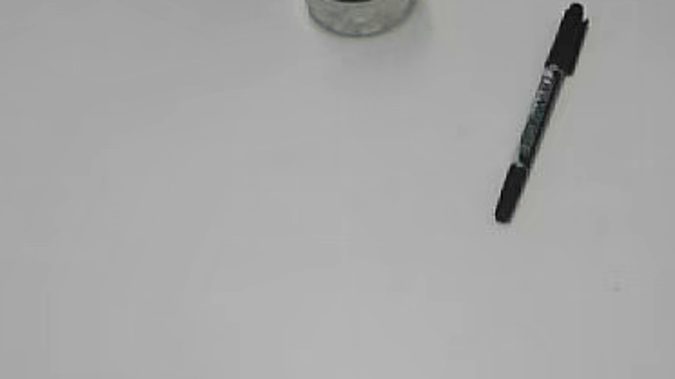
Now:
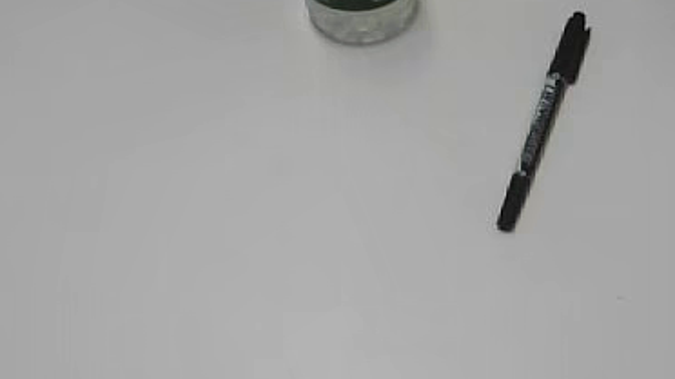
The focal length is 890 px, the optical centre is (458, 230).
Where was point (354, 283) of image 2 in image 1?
[352, 275]
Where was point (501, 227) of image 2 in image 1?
[499, 219]
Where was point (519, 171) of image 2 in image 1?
[517, 162]
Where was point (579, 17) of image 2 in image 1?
[577, 8]
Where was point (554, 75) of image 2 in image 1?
[551, 66]
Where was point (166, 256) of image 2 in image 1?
[164, 248]
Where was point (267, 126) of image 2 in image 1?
[265, 117]
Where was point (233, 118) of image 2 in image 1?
[230, 110]
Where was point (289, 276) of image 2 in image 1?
[287, 268]
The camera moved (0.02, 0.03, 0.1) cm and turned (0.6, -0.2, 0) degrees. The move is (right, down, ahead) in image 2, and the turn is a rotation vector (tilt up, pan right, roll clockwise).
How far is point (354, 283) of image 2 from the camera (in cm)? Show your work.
Match in image 1: (352, 275)
Lens distortion: small
Without the rotation = (352, 275) rotated by (-0.6, 0.2, 0) degrees = (355, 284)
Shift in x = 355 − 354 = 1 px, too small to triangulate
Depth ≈ 38.9 cm
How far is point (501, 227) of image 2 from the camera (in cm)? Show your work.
Match in image 1: (499, 219)
Lens distortion: small
Without the rotation = (499, 219) rotated by (-0.6, 0.2, 0) degrees = (502, 228)
Shift in x = 502 − 501 = 1 px, too small to triangulate
Depth ≈ 40.4 cm
